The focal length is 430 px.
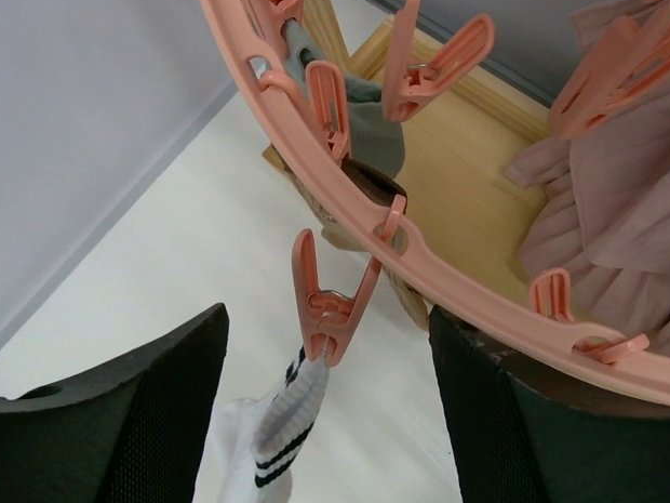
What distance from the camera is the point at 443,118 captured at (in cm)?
52.3

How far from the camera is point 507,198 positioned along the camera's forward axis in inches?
18.97

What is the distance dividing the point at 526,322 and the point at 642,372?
2.6cm

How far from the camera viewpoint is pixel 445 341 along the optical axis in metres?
0.13

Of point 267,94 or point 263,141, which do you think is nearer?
point 267,94

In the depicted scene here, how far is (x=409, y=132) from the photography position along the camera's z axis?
53.1 centimetres

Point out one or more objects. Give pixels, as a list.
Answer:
- hanger (446, 272)

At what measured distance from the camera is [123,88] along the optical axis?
523mm

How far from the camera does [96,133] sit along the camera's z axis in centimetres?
53.9

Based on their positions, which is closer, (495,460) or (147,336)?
(495,460)

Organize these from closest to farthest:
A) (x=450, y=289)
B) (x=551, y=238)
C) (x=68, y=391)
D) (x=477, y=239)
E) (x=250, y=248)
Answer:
(x=68, y=391), (x=450, y=289), (x=551, y=238), (x=477, y=239), (x=250, y=248)

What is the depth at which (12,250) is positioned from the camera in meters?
0.56

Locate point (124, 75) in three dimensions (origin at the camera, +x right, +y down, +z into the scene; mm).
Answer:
(-256, -214, 514)

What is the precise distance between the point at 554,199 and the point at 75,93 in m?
0.55

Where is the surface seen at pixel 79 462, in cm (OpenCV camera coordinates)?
(-3.8, 3.2, 6.3)

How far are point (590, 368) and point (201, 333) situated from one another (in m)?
0.10

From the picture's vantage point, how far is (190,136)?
0.62 m
